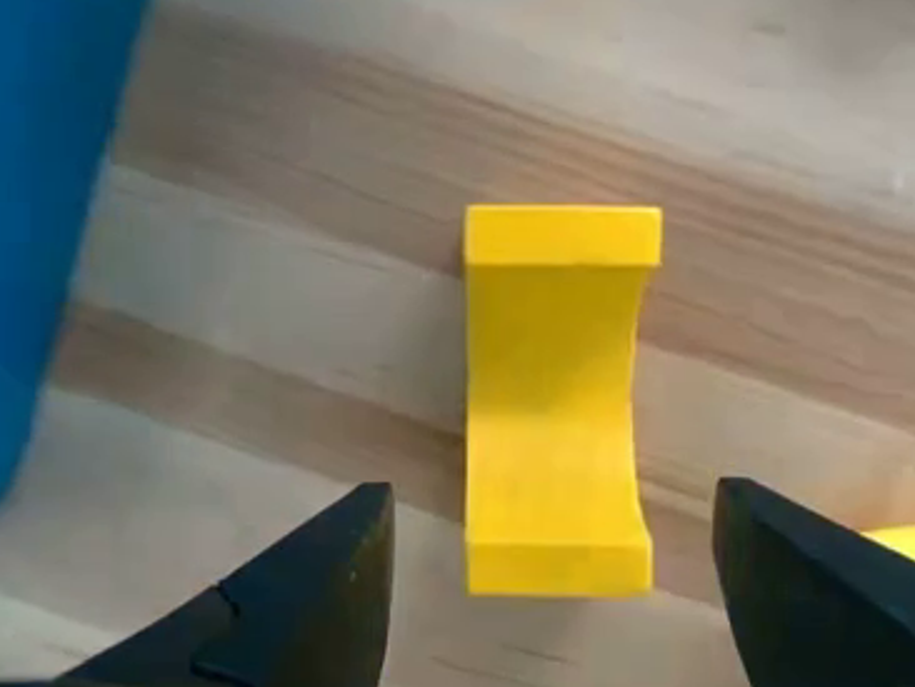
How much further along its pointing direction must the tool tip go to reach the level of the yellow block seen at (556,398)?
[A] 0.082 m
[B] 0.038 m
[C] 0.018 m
[B]

